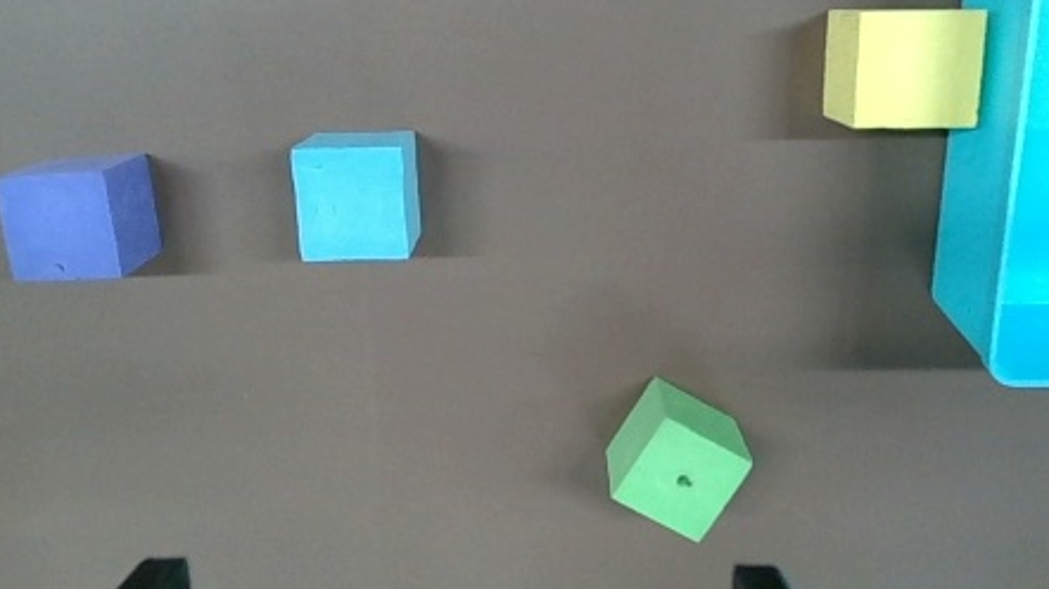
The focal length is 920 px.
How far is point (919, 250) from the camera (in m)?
0.55
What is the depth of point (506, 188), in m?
0.55
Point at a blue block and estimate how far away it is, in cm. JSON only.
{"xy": [352, 176], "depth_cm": 48.7}
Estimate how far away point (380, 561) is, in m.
0.61
